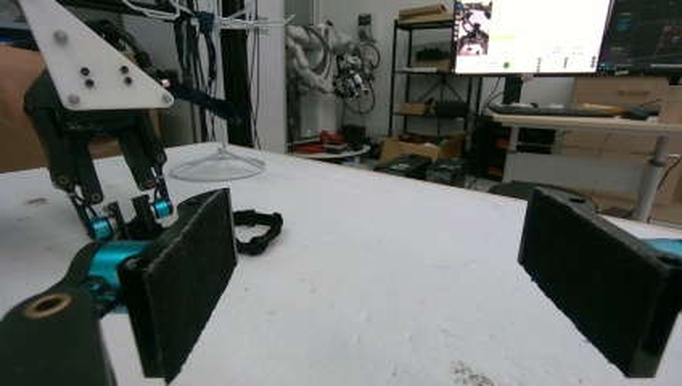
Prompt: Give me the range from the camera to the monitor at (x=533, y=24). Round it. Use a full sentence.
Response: Measured from the camera, the monitor at (x=533, y=24) is 146 centimetres away.

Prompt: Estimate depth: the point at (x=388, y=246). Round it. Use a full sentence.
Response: From the viewpoint of this photo, the point at (x=388, y=246) is 29 centimetres away.

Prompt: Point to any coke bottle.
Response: The camera can't see the coke bottle from here.

